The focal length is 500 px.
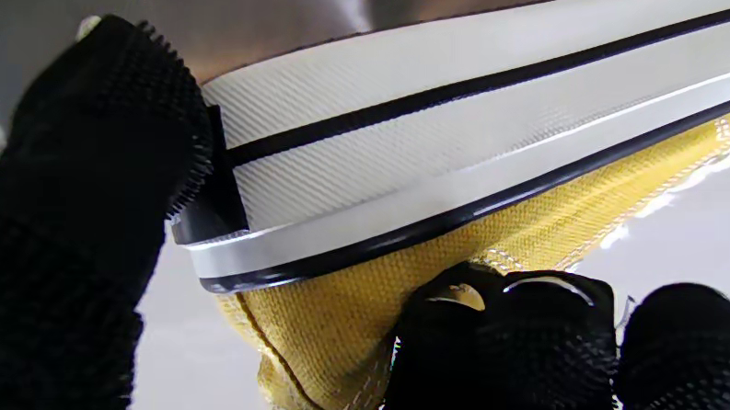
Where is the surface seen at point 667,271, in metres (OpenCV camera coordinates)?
(0.219, 0.048, 0.344)

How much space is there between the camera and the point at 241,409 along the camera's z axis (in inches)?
20.85

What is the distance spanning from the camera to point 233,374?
1.733ft

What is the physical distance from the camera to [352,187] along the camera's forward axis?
0.341ft

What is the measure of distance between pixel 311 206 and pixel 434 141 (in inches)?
1.14

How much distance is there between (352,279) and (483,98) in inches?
1.89

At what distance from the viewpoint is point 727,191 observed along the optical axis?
1.067ft

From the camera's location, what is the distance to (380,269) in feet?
0.353

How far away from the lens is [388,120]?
106 millimetres

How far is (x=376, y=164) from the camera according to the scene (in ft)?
0.344

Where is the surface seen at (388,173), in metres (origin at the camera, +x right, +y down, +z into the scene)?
(0.005, -0.006, 0.105)

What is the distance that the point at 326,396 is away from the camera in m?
0.105

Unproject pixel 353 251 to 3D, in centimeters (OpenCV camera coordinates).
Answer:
(-0.2, 1.0, 10.4)

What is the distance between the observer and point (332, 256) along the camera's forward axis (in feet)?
0.340
